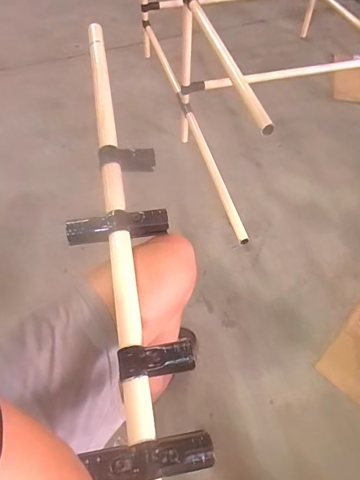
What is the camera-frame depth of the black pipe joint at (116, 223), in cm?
50.1
